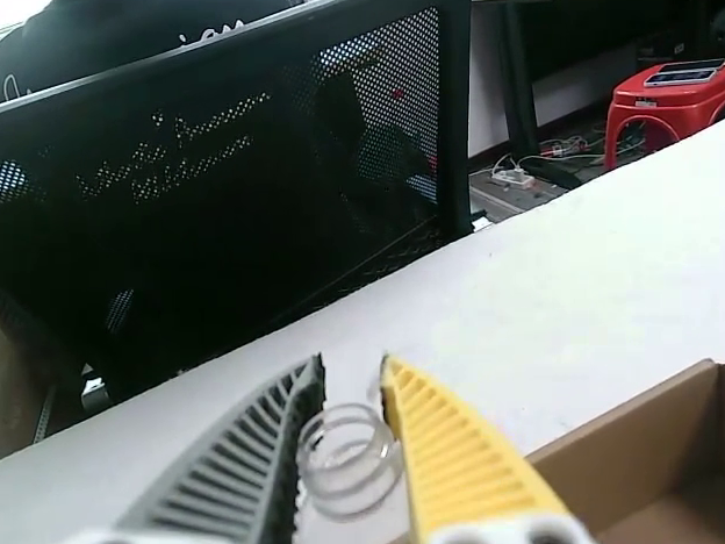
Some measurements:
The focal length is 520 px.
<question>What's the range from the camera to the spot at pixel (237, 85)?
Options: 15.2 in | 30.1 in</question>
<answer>15.2 in</answer>
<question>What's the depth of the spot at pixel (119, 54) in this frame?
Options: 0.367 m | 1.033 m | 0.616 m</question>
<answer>0.616 m</answer>
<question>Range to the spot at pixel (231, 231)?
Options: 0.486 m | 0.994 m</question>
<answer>0.486 m</answer>
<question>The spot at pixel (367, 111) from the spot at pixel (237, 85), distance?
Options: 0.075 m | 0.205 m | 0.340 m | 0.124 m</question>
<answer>0.124 m</answer>
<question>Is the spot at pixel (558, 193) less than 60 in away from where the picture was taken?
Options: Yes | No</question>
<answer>No</answer>
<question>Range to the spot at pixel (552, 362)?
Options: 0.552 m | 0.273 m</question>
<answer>0.273 m</answer>
